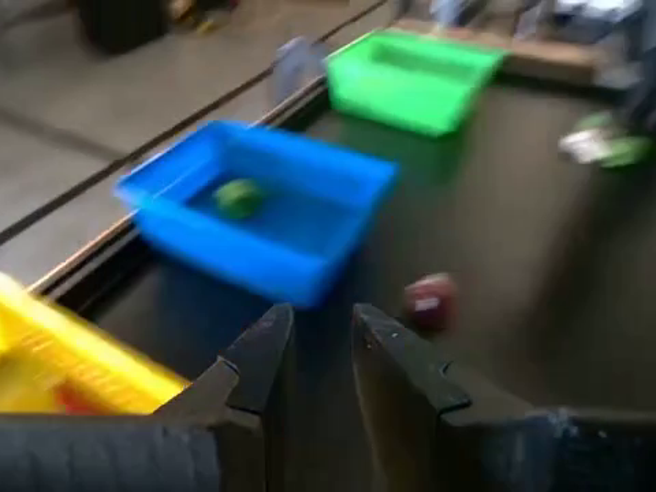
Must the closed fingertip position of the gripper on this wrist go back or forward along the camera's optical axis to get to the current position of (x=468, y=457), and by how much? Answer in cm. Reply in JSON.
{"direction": "back", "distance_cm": 5.6}

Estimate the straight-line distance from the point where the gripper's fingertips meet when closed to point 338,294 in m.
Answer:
0.181

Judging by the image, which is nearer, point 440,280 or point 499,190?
point 440,280

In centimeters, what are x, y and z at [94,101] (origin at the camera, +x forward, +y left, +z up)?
(252.0, 139.3, 86.3)

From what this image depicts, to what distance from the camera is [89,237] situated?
1617 millimetres

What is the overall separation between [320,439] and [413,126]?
0.348m

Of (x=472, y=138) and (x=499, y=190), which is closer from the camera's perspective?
(x=499, y=190)

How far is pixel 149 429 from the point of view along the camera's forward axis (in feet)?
0.109

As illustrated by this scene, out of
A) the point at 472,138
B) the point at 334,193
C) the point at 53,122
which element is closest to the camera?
the point at 334,193

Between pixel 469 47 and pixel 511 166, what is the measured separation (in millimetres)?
166

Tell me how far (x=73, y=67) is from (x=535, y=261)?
342.2 cm

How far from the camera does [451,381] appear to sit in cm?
6.9

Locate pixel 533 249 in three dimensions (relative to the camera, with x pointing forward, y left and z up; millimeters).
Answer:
(342, -151, -3)

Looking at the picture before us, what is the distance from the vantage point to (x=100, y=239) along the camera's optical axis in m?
0.294

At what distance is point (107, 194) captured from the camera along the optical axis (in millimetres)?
1833

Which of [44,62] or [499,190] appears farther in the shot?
[44,62]

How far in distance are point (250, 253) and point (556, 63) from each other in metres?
0.555

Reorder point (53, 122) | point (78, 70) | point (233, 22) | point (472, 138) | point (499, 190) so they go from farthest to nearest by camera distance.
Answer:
point (233, 22) → point (78, 70) → point (53, 122) → point (472, 138) → point (499, 190)

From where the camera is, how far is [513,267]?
1.065 ft

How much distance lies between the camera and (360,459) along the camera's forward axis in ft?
0.694

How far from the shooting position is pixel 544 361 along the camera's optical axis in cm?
26.5

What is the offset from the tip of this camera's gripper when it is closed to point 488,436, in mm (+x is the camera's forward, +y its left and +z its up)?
(-60, -18, -1)

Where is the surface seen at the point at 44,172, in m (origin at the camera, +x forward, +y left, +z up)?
(1.930, 1.315, 0.340)

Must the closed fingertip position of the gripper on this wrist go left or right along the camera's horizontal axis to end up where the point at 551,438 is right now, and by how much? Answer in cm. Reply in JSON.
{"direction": "right", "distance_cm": 2.0}

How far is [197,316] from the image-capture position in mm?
268

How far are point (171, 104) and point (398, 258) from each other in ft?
8.437

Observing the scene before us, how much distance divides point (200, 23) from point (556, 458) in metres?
4.265
